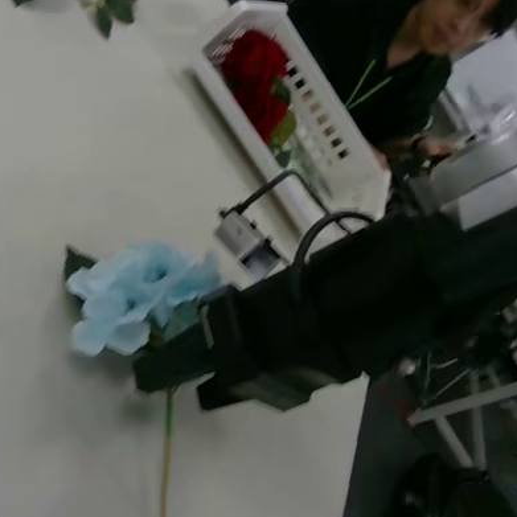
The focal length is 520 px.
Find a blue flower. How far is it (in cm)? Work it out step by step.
Pixel: (135, 295)
Edge pixels: (122, 251), (156, 333)
Size in the image = sqrt((156 - 122)^2 + (333 - 251)^2) = 89 px
True size ≈ 6.5 cm
Distance from the camera = focal length * true size / size in the image = 520 * 6.5 / 89 = 38.0 cm
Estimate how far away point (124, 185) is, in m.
0.508
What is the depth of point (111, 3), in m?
0.653
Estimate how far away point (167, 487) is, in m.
0.377
